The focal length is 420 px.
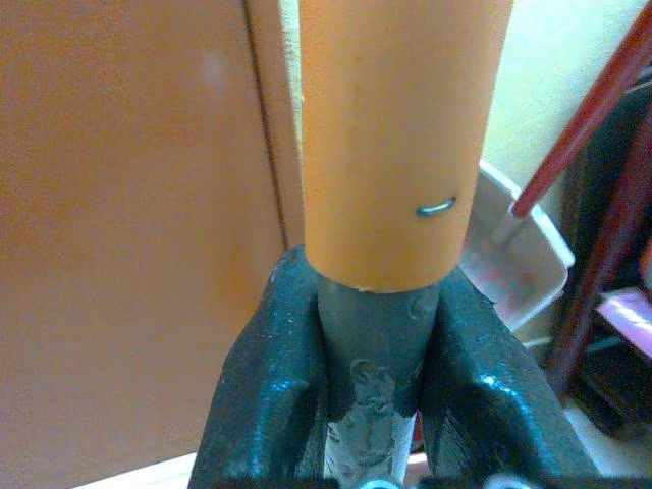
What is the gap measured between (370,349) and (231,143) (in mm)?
509

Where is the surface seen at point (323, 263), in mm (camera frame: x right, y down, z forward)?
(-1, 3, 62)

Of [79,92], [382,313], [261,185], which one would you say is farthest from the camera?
[261,185]

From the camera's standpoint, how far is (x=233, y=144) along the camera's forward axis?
1.759 feet

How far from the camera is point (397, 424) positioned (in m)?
0.079

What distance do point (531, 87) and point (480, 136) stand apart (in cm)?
68.4

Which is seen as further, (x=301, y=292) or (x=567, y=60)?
(x=567, y=60)

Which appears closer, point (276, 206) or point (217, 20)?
point (217, 20)

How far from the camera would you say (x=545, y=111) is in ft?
2.110

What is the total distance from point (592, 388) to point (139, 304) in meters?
0.883

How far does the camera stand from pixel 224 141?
532mm

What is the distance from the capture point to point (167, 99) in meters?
0.483

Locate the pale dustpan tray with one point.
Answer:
(514, 260)

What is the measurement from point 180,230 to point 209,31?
10.31 inches

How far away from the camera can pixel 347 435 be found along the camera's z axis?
0.082 m

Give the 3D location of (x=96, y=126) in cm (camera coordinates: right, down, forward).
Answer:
(-26.6, -13.3, 47.1)

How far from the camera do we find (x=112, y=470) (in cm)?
83.3

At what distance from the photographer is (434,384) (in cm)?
6.9
